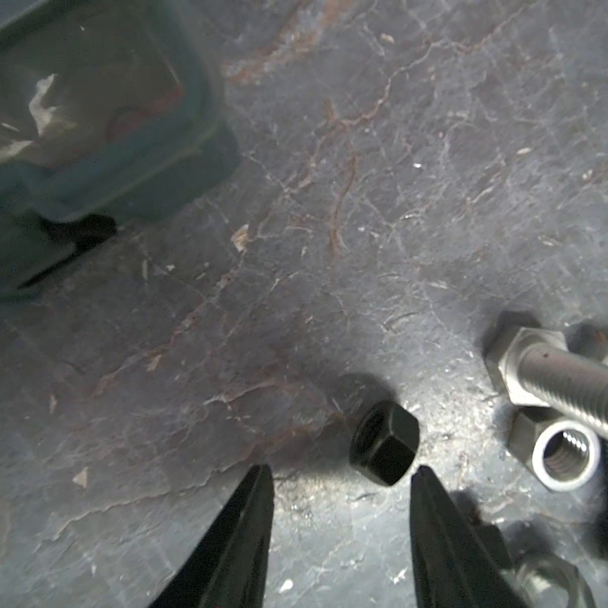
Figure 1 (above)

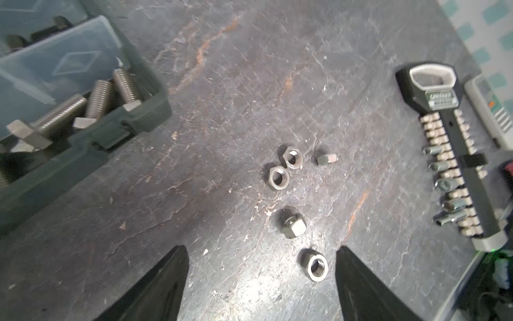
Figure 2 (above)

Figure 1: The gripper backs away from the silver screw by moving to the left.
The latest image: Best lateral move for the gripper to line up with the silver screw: left.
